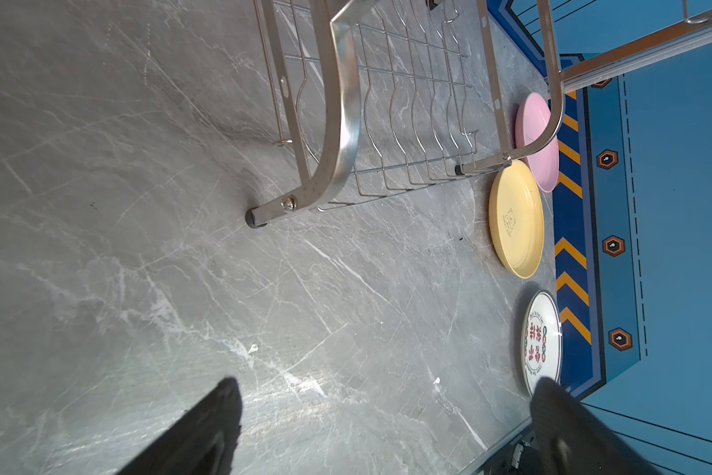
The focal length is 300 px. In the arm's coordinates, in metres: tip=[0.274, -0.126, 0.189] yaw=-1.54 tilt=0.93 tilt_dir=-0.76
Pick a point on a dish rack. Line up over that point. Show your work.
Dish rack: at (368, 40)
Where the gripper would land: (218, 323)
Error right in the picture ~ 0.138 m
Error up in the picture ~ 0.281 m
Picture right, in the arm's axes = (cos(yaw), sin(yaw)) = (cos(-1.54), sin(-1.54)) = (0.031, -1.000)
Picture up, in the arm's axes = (-sin(yaw), cos(yaw)) = (1.000, 0.031)
Move = error right * picture right + error up * picture up = 0.138 * (0.031, -1.000) + 0.281 * (1.000, 0.031) = (0.285, -0.129) m
Target = tip + move = (0.274, -0.126) + (0.285, -0.129) = (0.559, -0.255) m
Length of the move = sqrt(0.285**2 + (-0.129)**2) = 0.313 m
Lined up to begin with (within 0.02 m)? 0.313 >= 0.02, so no
